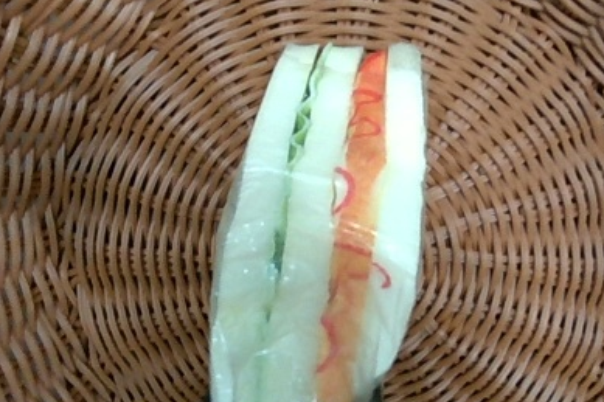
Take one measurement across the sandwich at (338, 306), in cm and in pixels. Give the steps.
Physical span ≈ 4.7 cm
Edges: (211, 299), (410, 311)
Span in the image = √((410 - 211)² + (311 - 299)²) = 199 px
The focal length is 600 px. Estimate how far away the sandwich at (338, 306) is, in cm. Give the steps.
Depth = focal length · physical span / span in the image = 600 · 4.7 / 199 = 14.2 cm
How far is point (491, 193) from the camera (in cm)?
22.1
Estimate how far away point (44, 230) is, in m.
0.23
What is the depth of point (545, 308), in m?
0.22
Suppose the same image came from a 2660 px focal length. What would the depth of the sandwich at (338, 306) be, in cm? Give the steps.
Depth = focal length · physical span / span in the image = 2660 · 4.7 / 199 = 62.8 cm
